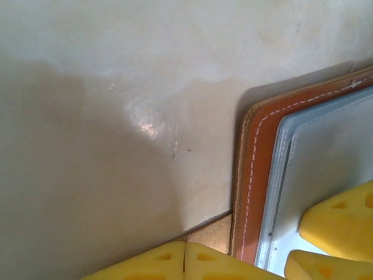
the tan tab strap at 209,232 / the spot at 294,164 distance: 36 mm
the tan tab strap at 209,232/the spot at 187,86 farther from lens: the tan tab strap at 209,232
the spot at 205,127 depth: 75 mm
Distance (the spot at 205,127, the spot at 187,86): 14 mm
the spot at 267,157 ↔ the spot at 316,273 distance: 39 mm
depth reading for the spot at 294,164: 90 mm
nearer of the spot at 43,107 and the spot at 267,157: the spot at 43,107
